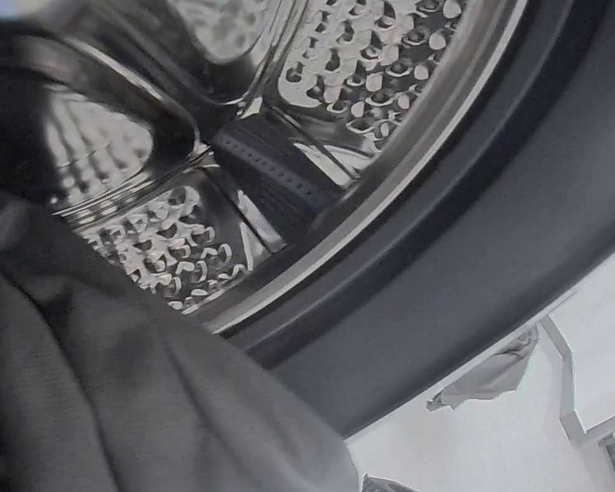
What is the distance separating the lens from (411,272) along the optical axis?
5.92 inches

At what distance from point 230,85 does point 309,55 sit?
3.33 inches

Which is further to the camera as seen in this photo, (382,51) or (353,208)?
(382,51)

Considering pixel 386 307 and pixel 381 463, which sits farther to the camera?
pixel 381 463

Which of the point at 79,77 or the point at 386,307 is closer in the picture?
the point at 386,307

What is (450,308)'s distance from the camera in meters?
0.138

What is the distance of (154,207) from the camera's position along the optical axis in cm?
31.6

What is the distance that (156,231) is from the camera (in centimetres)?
30.0

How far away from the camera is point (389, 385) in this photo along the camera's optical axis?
137mm

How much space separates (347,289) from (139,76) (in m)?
0.240

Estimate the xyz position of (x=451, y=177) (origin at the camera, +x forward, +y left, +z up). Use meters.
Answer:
(0.144, -0.063, 0.031)

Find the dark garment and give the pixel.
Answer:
(107, 390)

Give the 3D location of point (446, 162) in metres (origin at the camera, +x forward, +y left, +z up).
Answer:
(0.145, -0.061, 0.037)

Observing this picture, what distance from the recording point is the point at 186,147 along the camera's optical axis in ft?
1.105

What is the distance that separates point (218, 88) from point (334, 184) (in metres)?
0.160

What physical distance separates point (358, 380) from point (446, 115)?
12.5cm

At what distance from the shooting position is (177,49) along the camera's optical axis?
25.1cm

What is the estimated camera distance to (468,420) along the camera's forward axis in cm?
84.1
